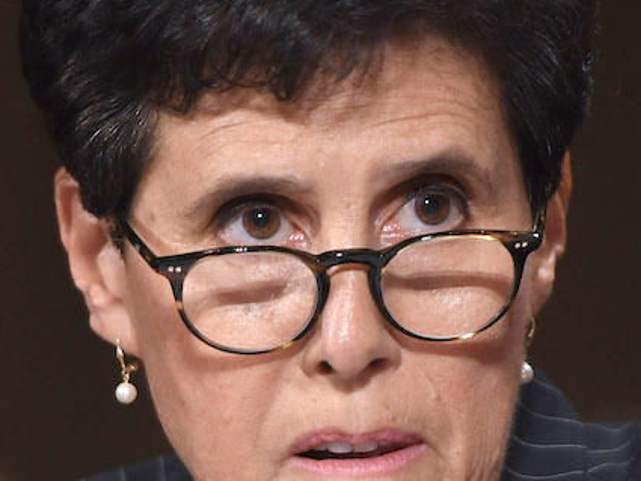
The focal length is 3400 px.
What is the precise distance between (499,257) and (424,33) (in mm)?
205

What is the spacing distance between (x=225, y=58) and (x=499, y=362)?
1.19ft

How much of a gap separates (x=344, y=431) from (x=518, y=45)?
0.36m

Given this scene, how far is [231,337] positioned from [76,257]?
0.51 metres

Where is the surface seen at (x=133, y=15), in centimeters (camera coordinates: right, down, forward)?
(-16, -19, 285)

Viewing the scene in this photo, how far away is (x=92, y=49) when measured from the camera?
116 inches

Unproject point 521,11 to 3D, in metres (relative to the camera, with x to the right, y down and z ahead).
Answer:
(0.17, -0.19, 2.84)

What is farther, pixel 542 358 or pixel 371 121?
pixel 542 358

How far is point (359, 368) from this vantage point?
2.75 meters

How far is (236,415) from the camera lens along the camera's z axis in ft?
9.42

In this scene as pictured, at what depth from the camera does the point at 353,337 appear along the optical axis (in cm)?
273

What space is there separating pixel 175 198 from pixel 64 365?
3.65 metres

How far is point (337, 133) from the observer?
9.05ft

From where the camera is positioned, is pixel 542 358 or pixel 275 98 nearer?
pixel 275 98

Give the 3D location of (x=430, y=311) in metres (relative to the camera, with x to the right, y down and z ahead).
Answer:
(0.09, 0.06, 2.80)

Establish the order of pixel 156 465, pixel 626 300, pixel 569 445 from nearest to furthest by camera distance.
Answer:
pixel 569 445 < pixel 156 465 < pixel 626 300

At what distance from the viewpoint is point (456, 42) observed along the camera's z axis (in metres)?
2.82

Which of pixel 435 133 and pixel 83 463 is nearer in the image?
pixel 435 133

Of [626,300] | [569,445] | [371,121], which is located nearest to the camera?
[371,121]

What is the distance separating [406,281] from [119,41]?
33cm

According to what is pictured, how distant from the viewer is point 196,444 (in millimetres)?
2951

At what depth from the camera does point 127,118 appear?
295 cm

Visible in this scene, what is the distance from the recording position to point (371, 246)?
9.16 ft
